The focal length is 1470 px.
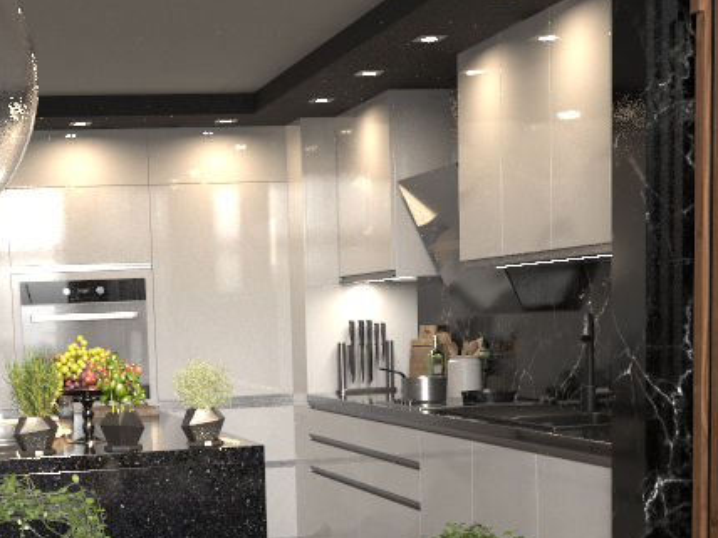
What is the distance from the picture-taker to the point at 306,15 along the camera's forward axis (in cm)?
565

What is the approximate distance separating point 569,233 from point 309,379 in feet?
9.18

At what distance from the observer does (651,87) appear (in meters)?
4.16

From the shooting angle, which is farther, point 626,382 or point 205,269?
point 205,269

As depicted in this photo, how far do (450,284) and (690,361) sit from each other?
2686mm

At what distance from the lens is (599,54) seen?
488 cm

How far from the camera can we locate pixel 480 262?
5880 mm

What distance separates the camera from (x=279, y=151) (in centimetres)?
793

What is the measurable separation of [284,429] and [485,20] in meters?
3.10

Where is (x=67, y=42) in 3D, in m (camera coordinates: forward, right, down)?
(5.87, -1.14, -0.88)

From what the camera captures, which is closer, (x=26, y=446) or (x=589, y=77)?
(x=26, y=446)

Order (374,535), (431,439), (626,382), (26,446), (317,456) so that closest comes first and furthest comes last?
(626,382) < (26,446) < (431,439) < (374,535) < (317,456)

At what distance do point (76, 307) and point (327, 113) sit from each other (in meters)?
1.60

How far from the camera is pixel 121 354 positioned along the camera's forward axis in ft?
25.1

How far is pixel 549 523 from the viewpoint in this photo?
477 cm

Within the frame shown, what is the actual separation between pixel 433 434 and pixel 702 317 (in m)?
1.89

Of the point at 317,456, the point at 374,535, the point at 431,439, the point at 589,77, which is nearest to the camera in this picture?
the point at 589,77

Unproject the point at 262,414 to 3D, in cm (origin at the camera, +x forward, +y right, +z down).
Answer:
(786, -51, 77)

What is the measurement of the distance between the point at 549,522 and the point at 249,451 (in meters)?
1.00

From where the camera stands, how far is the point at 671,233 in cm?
417

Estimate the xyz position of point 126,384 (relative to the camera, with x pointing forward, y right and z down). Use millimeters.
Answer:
(4966, -787, 386)

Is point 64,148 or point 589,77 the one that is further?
point 64,148

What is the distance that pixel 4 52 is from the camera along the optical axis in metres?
0.94
